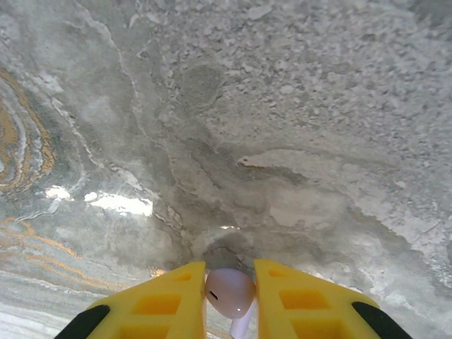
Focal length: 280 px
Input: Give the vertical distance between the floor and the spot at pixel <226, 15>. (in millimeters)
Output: It's 0 millimeters up.
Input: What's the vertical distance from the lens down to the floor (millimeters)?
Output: It's 77 millimeters up.
